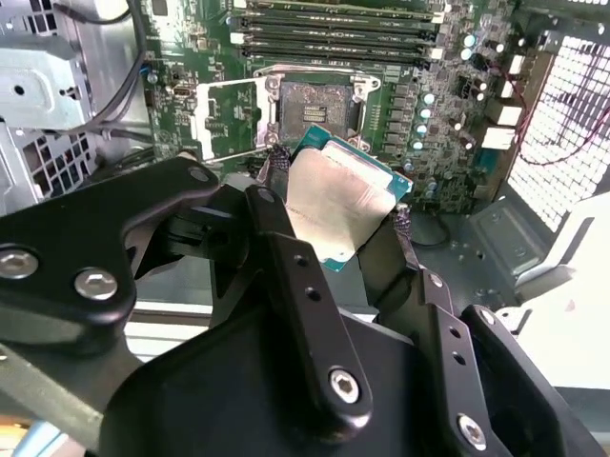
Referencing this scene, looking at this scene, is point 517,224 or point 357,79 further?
point 357,79

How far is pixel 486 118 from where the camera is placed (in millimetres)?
311

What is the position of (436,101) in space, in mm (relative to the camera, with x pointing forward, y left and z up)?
(314, -110, 104)

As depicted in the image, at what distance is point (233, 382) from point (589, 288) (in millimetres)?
263

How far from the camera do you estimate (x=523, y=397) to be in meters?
0.088

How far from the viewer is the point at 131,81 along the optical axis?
0.274 m

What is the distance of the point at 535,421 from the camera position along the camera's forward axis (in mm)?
83

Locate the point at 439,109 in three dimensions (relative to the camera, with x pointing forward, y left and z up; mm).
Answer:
(317, -115, 98)

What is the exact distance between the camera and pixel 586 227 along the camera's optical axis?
22.2 cm

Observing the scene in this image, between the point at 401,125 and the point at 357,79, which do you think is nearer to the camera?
the point at 357,79

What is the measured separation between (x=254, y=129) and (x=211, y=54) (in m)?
0.067

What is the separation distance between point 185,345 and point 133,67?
273 mm

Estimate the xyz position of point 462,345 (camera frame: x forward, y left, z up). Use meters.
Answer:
(0.089, -0.038, -0.028)

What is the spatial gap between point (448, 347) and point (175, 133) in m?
0.308

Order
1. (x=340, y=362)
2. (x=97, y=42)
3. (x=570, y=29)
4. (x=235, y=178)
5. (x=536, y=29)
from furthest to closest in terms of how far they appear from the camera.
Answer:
(x=97, y=42) > (x=536, y=29) > (x=570, y=29) > (x=235, y=178) > (x=340, y=362)

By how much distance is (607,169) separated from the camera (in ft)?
0.678

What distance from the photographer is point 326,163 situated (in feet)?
0.449

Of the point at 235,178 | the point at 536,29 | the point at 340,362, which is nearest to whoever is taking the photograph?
the point at 340,362

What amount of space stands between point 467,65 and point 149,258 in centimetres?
29.4

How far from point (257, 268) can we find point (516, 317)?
0.223 metres

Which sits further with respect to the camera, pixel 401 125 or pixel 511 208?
pixel 401 125

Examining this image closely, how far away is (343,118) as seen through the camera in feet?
1.052

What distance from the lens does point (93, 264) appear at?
0.210ft
